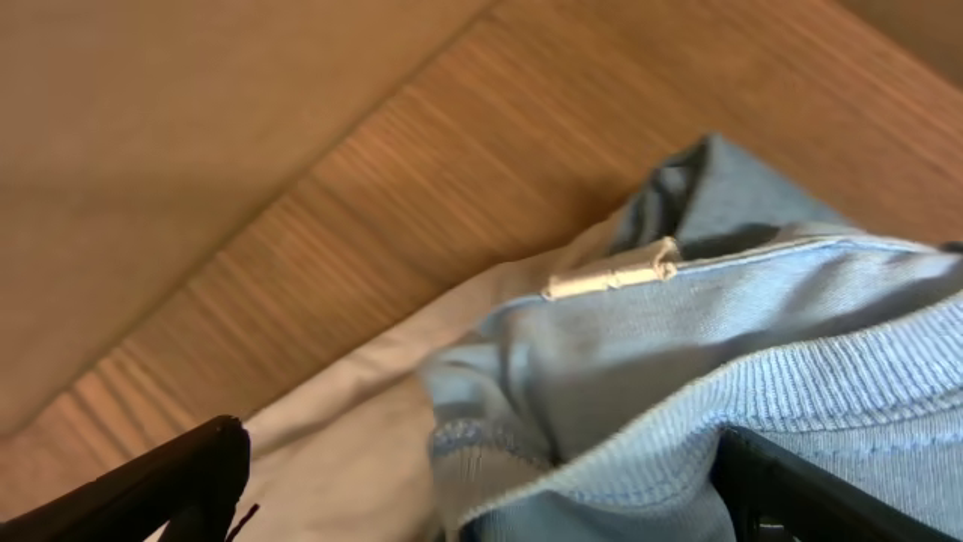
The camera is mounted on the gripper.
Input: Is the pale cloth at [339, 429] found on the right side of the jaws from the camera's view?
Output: no
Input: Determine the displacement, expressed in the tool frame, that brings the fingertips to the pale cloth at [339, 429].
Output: 2.1 inches left; 2.3 inches down; 2.6 inches forward
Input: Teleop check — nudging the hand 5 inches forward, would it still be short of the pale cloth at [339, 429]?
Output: no
